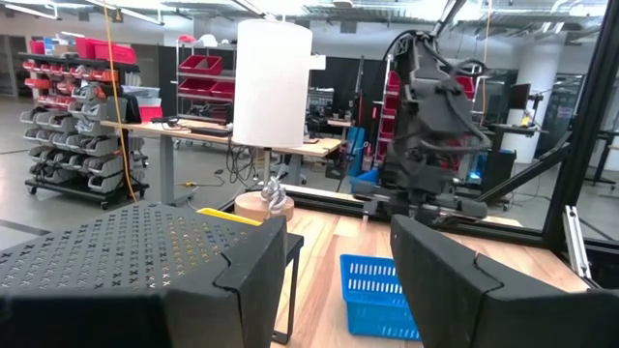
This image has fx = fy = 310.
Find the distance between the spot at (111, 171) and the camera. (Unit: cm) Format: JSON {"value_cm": 268}
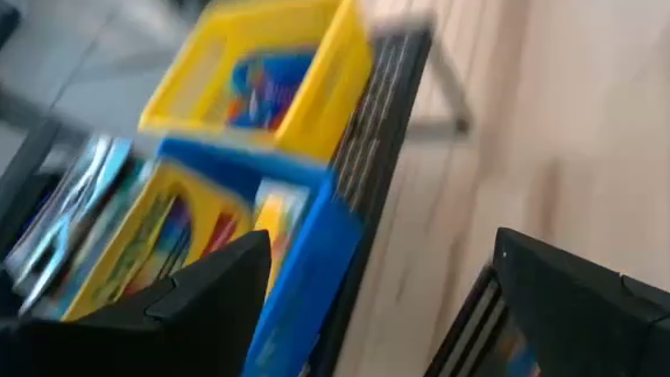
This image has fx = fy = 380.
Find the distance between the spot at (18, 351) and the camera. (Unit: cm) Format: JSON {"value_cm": 4}
